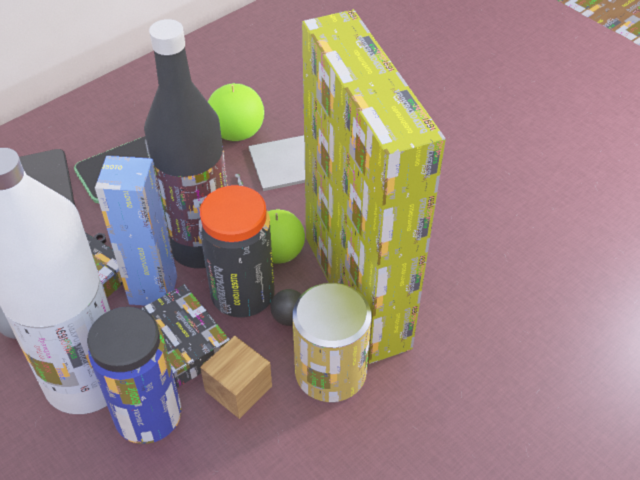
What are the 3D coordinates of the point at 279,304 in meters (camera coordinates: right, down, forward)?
(-0.043, 0.068, 0.883)

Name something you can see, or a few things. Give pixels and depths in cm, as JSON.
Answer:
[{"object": "jar", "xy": [237, 250], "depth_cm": 82.2}, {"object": "ball", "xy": [284, 306], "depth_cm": 88.1}]

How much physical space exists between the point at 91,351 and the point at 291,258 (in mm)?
291

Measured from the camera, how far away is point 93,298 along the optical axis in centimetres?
74.2

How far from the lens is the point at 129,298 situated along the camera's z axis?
91.8 centimetres

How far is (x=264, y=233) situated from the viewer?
0.831m

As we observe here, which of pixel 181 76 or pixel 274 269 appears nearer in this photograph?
pixel 181 76

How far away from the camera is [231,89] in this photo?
41.71 inches

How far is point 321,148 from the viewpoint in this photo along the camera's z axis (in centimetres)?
81.6

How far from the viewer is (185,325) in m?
0.873

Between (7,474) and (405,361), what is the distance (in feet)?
1.341

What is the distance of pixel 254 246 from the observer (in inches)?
32.58

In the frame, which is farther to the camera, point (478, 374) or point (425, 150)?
point (478, 374)

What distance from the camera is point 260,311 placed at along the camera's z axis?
0.912m

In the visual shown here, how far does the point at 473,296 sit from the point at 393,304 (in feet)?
0.529

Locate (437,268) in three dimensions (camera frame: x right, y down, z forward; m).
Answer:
(0.135, 0.033, 0.961)

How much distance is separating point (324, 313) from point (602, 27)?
0.745 metres

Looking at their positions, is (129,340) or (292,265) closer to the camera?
(129,340)
